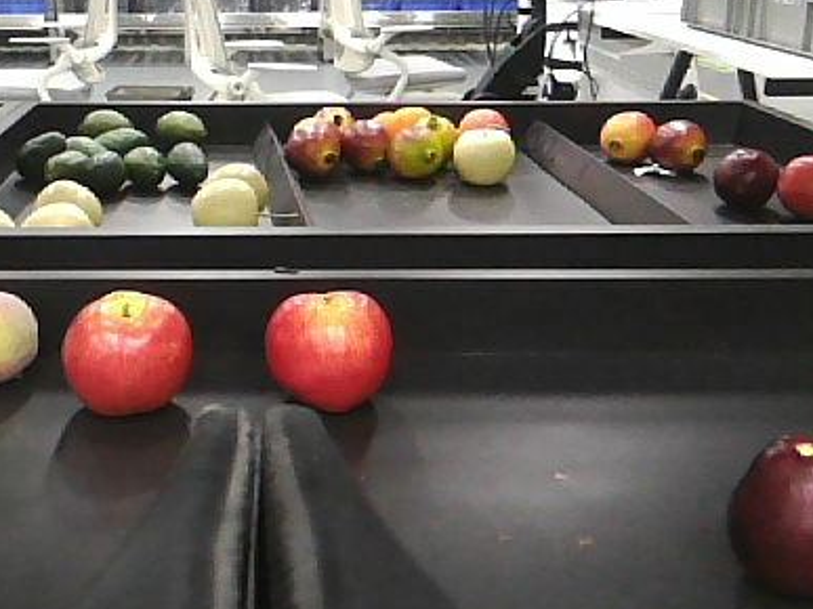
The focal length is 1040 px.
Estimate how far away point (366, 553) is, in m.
0.086
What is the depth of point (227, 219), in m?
1.131
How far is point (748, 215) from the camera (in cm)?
128.4
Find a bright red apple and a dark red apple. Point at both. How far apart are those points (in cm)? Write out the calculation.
Bright red apple: at (677, 143), depth ≈ 145.6 cm
Dark red apple: at (803, 511), depth ≈ 55.0 cm
Difference in the image plane ≈ 40.1 cm
Depth difference = 145.6 − 55.0 = 90.6 cm
Total distance = √(difference in the image plane² + depth difference²) = √(40.1² + 90.6²) = 99.1 cm
